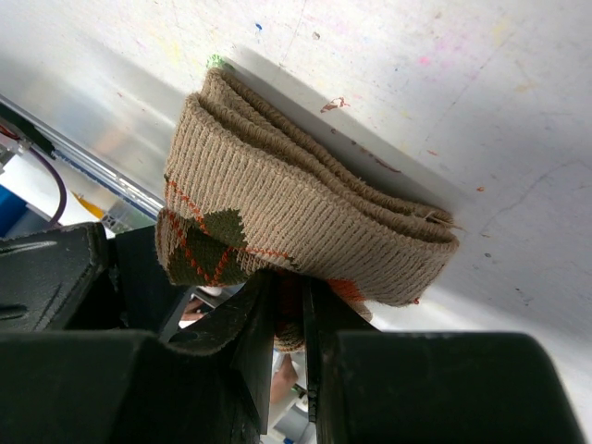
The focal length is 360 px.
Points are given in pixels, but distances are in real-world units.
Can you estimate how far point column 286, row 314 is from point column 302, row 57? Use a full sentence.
From point column 302, row 57 to point column 286, row 314 it is 8.2cm.
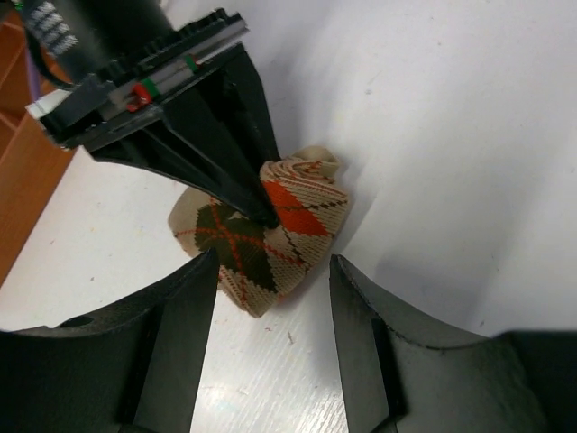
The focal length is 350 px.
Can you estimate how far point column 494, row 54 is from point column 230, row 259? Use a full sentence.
From point column 230, row 259 to point column 494, row 54 it is 17.2cm.
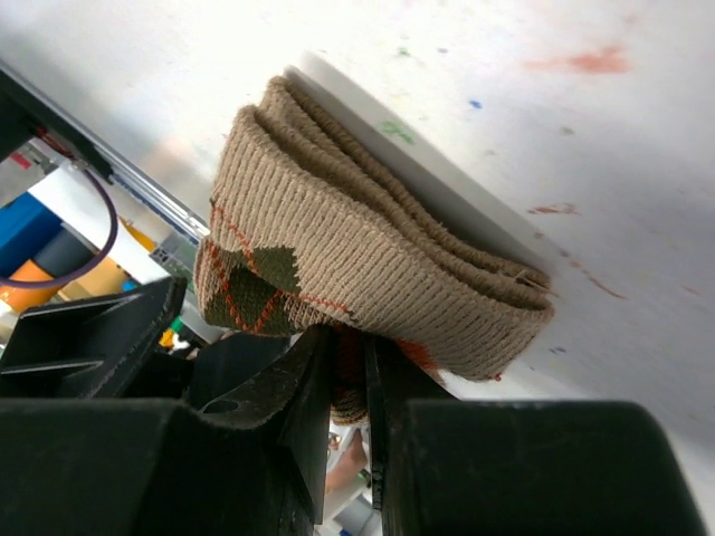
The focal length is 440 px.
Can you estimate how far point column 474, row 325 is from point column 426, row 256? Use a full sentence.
From point column 426, row 256 to point column 474, row 325 it is 1.7cm.
